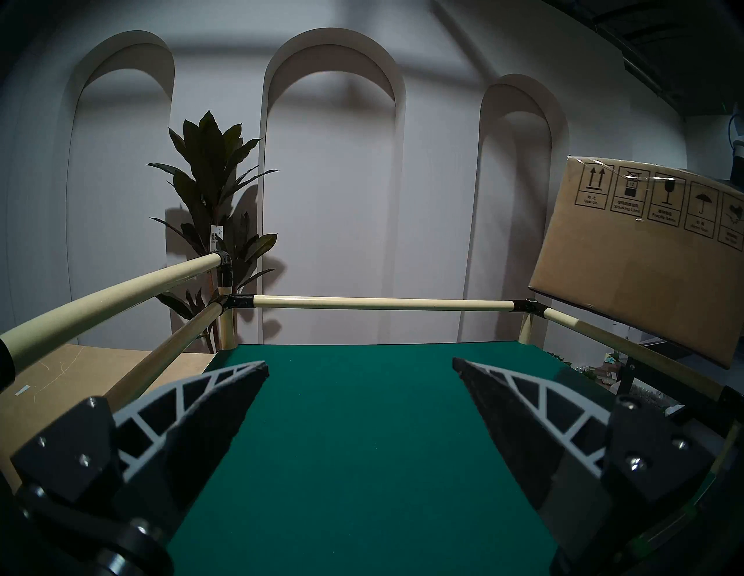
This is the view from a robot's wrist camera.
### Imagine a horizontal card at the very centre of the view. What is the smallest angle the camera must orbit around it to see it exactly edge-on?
11°

